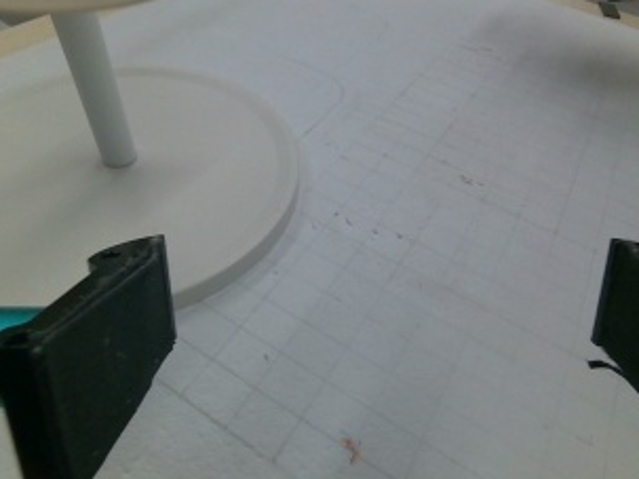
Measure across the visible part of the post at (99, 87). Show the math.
Real size ≈ 1.8 cm
Endpoints: (79, 94), (115, 82)
Size in pixels = √((115 − 79)² + (94 − 82)²) = 38 px
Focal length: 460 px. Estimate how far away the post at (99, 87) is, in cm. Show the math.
Depth = focal length × real size / size in pixels = 460 × 1.8 / 38 = 21.8 cm
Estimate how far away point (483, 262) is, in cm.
26.0
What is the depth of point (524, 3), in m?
0.53
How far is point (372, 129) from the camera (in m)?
0.33
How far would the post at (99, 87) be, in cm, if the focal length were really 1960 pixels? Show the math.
Depth = focal length × real size / size in pixels = 1960 × 1.8 / 38 = 92.8 cm
